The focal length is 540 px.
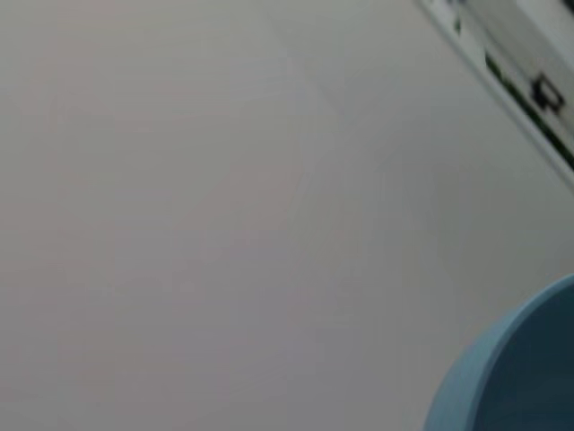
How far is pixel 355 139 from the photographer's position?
0.72 metres

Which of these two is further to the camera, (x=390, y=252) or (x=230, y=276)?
(x=390, y=252)

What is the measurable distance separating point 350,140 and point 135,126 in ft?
0.96

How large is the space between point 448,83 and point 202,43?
0.58 metres

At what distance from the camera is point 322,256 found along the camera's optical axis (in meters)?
0.58

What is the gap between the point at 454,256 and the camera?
71.4 centimetres

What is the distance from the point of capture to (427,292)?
0.65m

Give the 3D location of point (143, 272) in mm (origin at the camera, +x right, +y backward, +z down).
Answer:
(-113, -453, 45)

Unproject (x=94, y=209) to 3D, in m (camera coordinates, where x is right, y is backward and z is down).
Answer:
(-0.154, -0.453, -0.007)

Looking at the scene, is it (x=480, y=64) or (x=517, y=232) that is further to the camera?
(x=480, y=64)

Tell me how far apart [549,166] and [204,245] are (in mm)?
888

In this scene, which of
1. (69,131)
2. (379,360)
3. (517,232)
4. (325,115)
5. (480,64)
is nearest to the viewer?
(69,131)

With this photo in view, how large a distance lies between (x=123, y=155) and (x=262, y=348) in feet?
0.70

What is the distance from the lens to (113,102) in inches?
20.36

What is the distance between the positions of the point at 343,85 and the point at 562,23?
2015 mm

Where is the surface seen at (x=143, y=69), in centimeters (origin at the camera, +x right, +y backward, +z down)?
(-13.6, -54.2, -14.6)

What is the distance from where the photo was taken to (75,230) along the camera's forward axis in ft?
1.43

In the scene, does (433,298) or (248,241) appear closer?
(248,241)

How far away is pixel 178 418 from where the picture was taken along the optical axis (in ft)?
1.36

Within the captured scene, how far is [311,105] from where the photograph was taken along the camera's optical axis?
2.274 feet

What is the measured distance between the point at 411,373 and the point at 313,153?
267 mm

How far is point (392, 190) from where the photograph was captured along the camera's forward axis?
70.4 cm

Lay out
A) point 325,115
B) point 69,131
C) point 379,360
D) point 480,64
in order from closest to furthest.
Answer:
point 69,131, point 379,360, point 325,115, point 480,64
